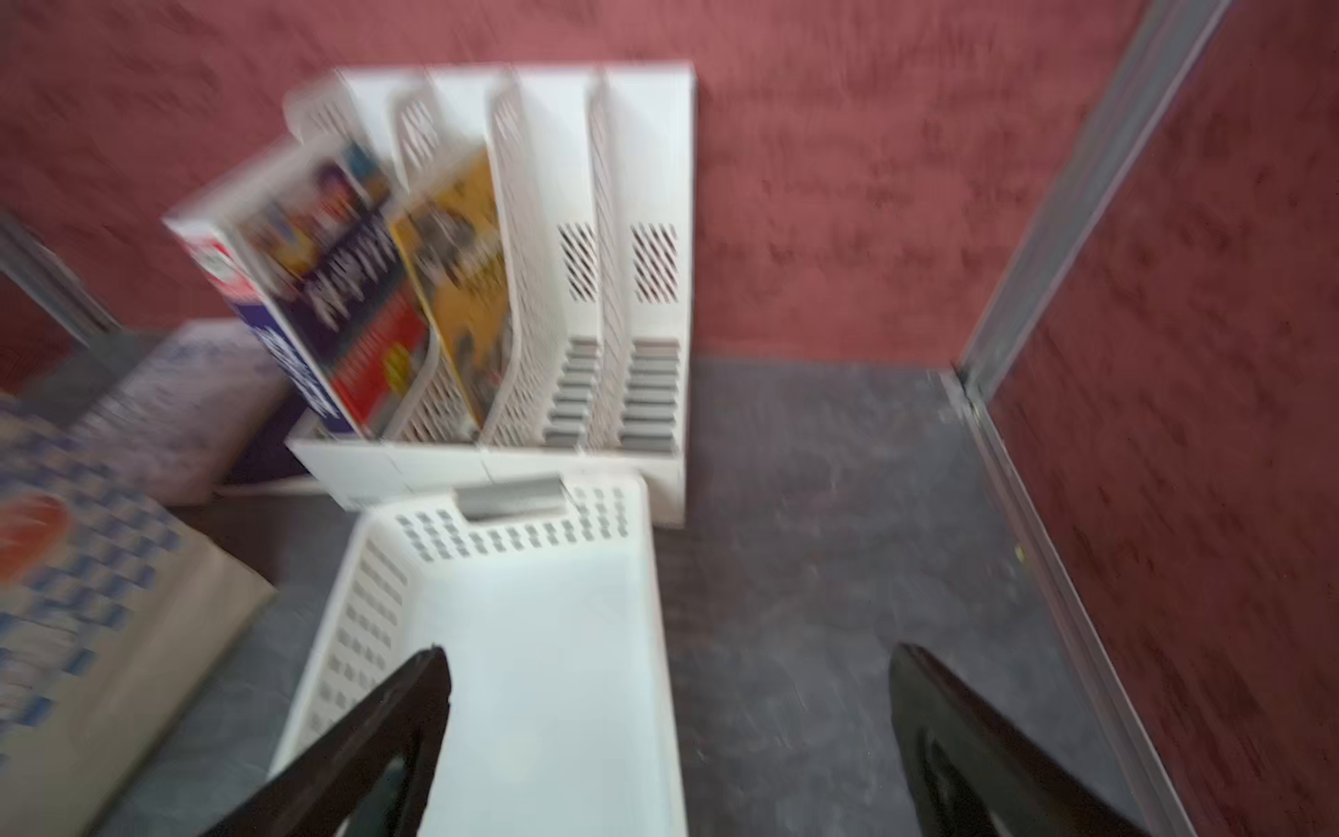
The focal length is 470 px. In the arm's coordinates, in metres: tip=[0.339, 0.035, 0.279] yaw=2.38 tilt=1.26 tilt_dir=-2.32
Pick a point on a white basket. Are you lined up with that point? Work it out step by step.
White basket: at (527, 591)
Spot straight below the gripper: (676, 821)
Offset right in the picture ≈ -0.120 m
Offset up in the picture ≈ 0.145 m
Picture right, in the arm's axes = (cos(yaw), sin(yaw)) = (cos(2.38), sin(2.38)) = (-0.724, 0.690)
Picture up, in the arm's axes = (-sin(yaw), cos(yaw)) = (-0.690, -0.724)
Move = offset right × picture right + offset up × picture up = -0.120 × (-0.724, 0.690) + 0.145 × (-0.690, -0.724) = (-0.013, -0.188) m
Goal = tip + move = (0.339, 0.035) + (-0.013, -0.188) = (0.326, -0.153) m
Distance to move = √((-0.013)² + (-0.188)²) = 0.188 m
Lined up (within 0.02 m)? 0.188 ≥ 0.02, so no
